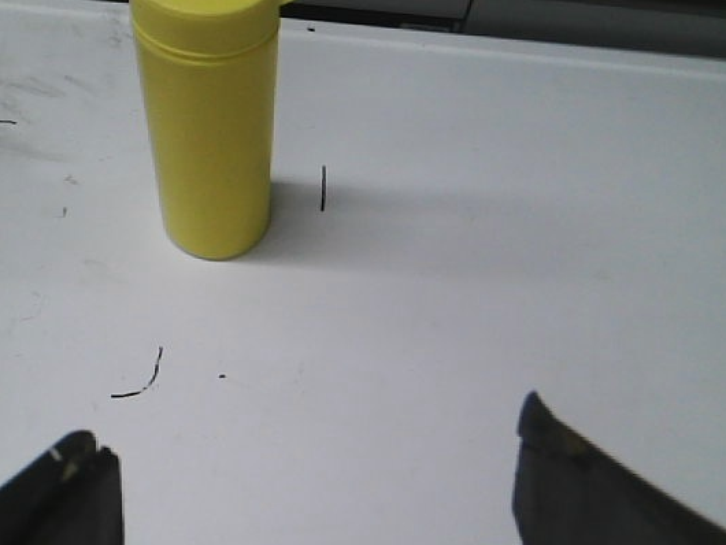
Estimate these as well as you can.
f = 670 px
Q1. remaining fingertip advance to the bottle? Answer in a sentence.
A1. The forward offset of the bottle from the gripper's fingertips along the tool axis is 18.4 cm.

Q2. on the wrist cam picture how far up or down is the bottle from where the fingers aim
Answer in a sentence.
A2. On the wrist cam picture, the bottle is away from where the fingers aim, vertically, by 7.3 cm up.

